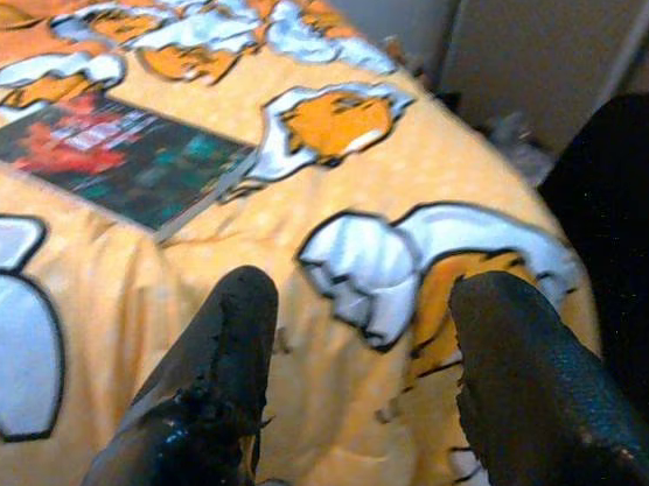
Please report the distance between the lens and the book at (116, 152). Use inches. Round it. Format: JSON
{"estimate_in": 17}
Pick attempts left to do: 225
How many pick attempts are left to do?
There are 225 pick attempts left to do.
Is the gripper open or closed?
The gripper is open.
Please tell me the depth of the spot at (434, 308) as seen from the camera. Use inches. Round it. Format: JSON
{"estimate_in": 16}
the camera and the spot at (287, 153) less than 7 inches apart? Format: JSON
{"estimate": false}
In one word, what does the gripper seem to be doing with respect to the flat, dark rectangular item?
Reaching
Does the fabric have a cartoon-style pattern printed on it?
Yes, the fabric has a cartoon-style pattern on it.
